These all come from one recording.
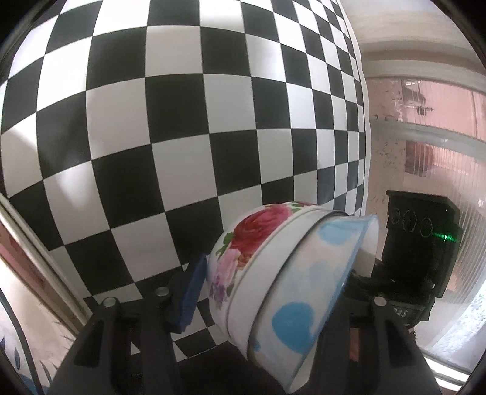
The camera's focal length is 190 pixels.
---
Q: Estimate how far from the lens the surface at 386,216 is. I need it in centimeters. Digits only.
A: 41.5
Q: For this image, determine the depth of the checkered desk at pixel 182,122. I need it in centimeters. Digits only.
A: 10.4
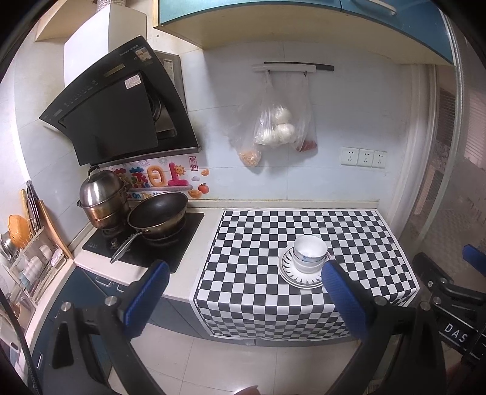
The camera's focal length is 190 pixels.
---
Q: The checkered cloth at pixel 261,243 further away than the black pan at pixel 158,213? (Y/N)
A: N
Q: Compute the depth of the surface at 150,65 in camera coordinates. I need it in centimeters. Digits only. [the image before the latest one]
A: 8.0
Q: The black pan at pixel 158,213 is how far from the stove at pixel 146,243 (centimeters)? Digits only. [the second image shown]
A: 19.2
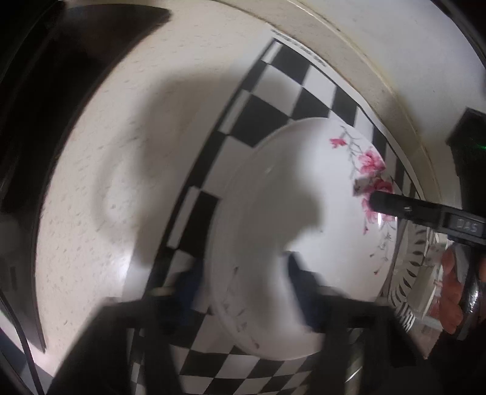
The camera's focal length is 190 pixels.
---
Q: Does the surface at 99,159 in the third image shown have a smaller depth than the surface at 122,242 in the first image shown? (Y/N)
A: N
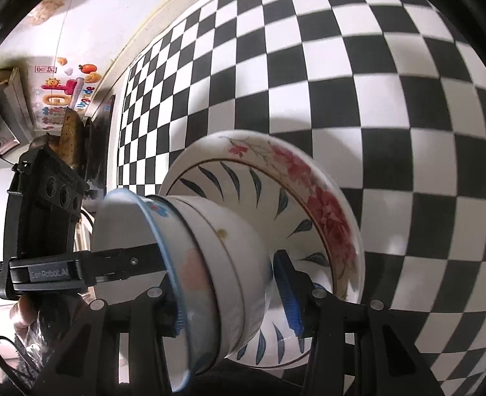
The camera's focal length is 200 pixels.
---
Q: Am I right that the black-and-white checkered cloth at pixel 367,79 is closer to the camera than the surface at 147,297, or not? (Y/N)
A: N
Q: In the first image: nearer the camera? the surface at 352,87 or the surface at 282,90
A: surface at 282,90
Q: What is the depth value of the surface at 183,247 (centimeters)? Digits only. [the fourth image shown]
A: 8.5
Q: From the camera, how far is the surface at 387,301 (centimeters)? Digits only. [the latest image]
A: 11.0
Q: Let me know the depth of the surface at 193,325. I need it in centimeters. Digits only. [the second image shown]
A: 88.8
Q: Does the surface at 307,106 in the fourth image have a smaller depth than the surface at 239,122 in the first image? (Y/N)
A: N
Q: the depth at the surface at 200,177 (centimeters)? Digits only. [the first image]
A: 12.1
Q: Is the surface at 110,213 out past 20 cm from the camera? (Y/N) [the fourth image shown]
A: N
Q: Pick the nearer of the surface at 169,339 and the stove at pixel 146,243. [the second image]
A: stove at pixel 146,243
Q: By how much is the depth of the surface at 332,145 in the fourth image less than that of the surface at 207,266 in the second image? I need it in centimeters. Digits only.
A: 62.8
